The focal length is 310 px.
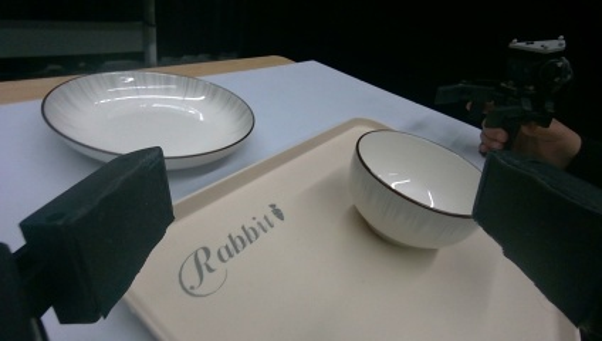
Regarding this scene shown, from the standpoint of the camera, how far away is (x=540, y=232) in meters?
0.067

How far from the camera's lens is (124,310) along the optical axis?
0.165m

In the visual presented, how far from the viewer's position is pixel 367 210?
232 millimetres

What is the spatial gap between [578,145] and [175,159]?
19.08 inches

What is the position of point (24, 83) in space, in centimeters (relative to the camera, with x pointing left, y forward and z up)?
(33.8, 37.4, 10.7)

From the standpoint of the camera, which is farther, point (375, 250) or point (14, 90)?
point (14, 90)

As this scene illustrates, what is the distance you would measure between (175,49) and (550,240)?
8.413 ft

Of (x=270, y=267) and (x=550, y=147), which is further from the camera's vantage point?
(x=550, y=147)

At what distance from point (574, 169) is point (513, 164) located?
44.8cm

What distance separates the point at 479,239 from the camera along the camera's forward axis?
11.53 inches

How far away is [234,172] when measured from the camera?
28.9 cm

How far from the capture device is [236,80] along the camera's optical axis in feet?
1.605

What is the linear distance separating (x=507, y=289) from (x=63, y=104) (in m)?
0.411

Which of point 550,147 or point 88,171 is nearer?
point 88,171

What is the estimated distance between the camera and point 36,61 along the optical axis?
5.327ft

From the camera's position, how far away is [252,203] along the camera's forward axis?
0.258 metres

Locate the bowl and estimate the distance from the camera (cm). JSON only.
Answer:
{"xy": [415, 188], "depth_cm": 28.5}

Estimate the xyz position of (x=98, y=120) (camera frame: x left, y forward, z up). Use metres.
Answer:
(0.196, 0.297, 0.049)
